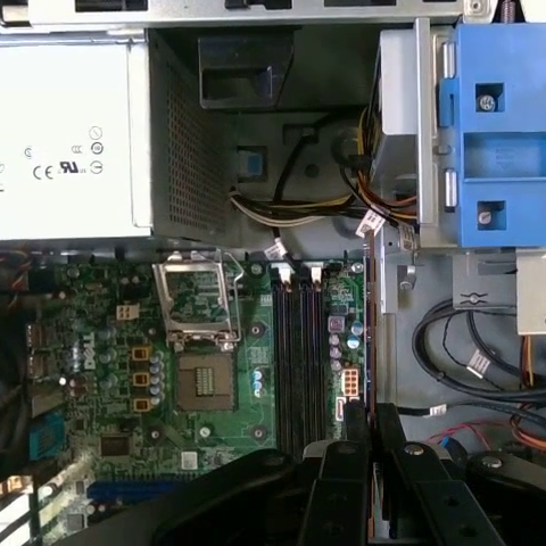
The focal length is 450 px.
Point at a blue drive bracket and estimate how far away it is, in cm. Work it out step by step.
Position in the image: (502, 102)
Opposite edges: (500, 24), (503, 246)
Size in the image = √((503 - 500)² + (246 - 24)²) = 222 px
True size ≈ 8.1 cm
Distance = focal length · true size / size in the image = 450 · 8.1 / 222 = 16.4 cm
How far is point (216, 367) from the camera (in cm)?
32.0
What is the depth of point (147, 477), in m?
0.325
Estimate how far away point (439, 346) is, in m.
0.332
